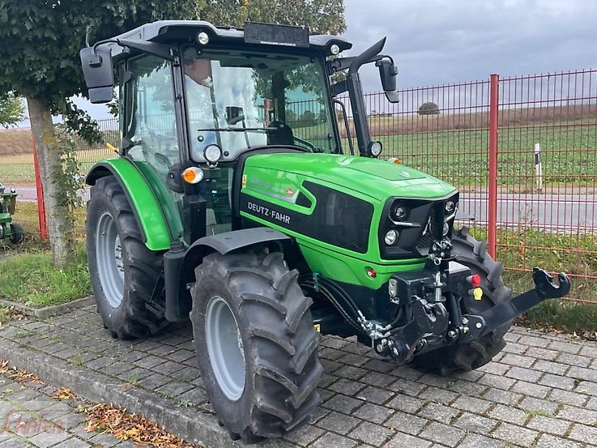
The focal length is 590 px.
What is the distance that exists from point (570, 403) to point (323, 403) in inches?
61.3

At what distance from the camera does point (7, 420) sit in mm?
4012

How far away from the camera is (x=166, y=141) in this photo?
4.40 metres

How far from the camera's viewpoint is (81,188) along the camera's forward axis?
7.09 metres

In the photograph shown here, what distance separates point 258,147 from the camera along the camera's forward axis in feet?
13.7

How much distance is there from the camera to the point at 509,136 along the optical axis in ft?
18.8

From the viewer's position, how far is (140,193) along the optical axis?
4.63 m

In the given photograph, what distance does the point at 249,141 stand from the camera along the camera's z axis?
417 cm

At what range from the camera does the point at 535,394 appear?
3.87 meters

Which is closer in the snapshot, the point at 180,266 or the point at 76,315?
the point at 180,266

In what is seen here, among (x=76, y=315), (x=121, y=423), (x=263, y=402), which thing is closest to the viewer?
(x=263, y=402)

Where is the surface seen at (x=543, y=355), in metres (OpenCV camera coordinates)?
(1.90, 1.01, 4.58)

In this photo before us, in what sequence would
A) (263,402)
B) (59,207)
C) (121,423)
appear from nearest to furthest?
1. (263,402)
2. (121,423)
3. (59,207)

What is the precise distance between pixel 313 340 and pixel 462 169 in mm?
3465

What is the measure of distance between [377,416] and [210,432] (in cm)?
102

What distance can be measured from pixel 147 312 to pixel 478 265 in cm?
262

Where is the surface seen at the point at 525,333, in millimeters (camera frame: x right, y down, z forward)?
(1960, 945, 5122)

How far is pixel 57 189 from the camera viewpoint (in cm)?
686

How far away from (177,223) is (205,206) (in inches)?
18.5

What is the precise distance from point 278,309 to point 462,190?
3.57 meters

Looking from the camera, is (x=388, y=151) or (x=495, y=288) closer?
(x=495, y=288)

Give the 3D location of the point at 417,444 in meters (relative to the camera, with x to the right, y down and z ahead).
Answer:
(0.65, 1.21, 3.24)

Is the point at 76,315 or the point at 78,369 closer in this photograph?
the point at 78,369
